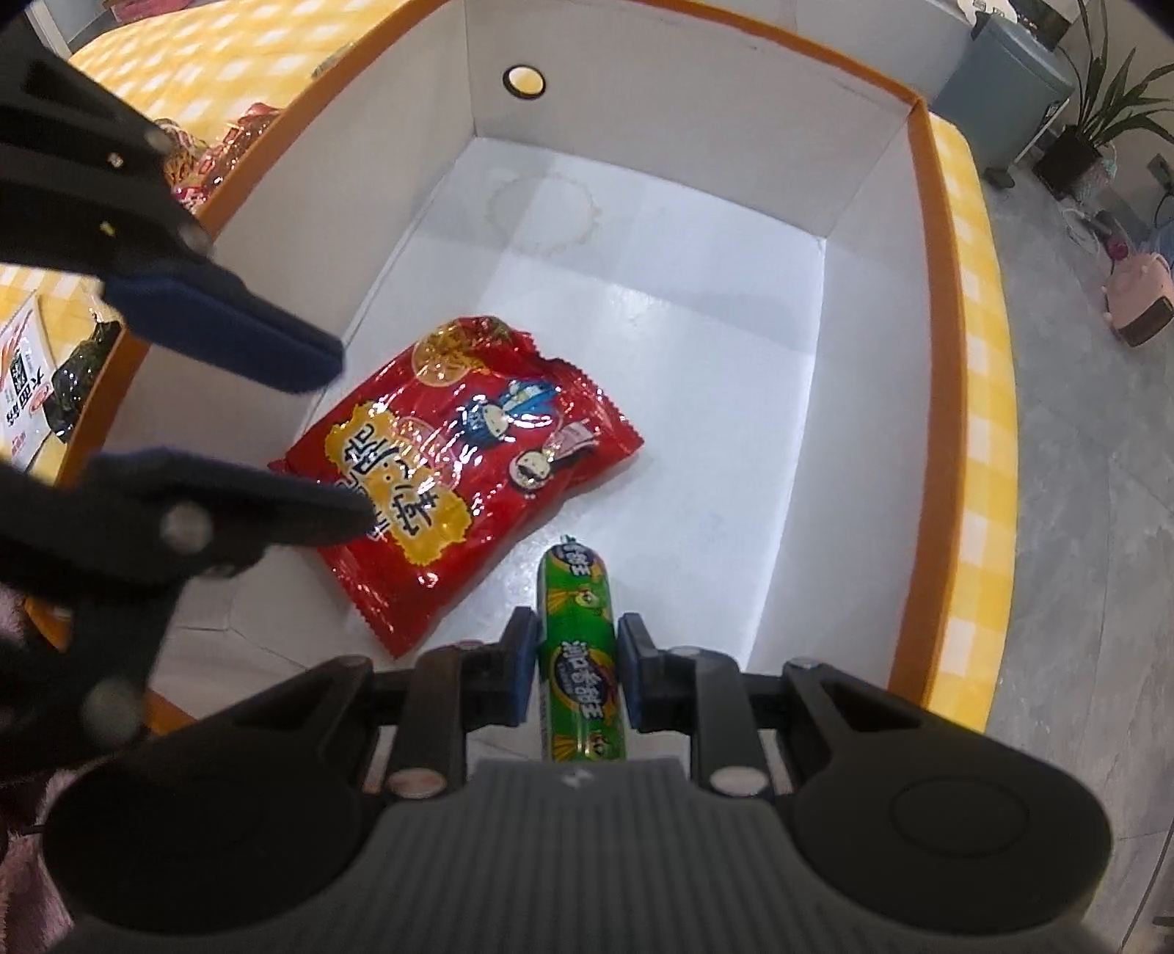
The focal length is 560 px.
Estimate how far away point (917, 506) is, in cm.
13.1
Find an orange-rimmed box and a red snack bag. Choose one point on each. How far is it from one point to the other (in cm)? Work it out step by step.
Orange-rimmed box: at (865, 366), depth ~ 18.8 cm
Red snack bag: at (469, 469), depth ~ 18.7 cm
Gap across the image ~ 15.3 cm
Depth gap = 18.8 - 18.7 = 0.1 cm
Straight-line distance = sqrt(gap across the image**2 + depth gap**2) = sqrt(15.3**2 + 0.1**2) = 15.3 cm
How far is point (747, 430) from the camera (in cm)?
23.3
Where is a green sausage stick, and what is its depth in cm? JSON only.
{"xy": [579, 631], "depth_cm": 13.1}
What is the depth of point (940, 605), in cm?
10.8
